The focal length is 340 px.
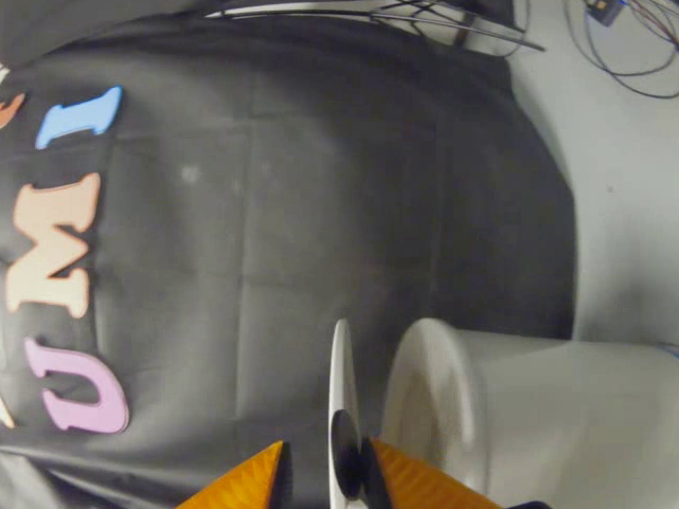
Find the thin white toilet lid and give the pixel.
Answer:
(339, 367)

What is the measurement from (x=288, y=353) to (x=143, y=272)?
36.3 centimetres

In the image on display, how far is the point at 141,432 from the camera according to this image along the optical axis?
2.053 ft

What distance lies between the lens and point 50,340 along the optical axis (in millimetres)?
637

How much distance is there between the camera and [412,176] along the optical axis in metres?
0.600

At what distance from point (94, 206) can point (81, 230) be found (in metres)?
0.075

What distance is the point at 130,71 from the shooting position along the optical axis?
0.608 metres

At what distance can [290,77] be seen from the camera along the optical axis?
599mm

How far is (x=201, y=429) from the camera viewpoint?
625mm

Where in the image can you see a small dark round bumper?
(345, 454)

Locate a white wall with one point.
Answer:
(657, 219)

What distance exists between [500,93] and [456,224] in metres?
0.380

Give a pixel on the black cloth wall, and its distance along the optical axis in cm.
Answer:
(297,219), 60.9 cm

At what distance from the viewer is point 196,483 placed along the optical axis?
623mm

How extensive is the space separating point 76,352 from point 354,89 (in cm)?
94.3

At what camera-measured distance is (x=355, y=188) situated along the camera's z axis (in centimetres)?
60.2

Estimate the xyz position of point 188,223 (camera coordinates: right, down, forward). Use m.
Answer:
(-0.295, -0.075, 0.623)

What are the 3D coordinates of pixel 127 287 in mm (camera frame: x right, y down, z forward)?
(-460, 70, 637)
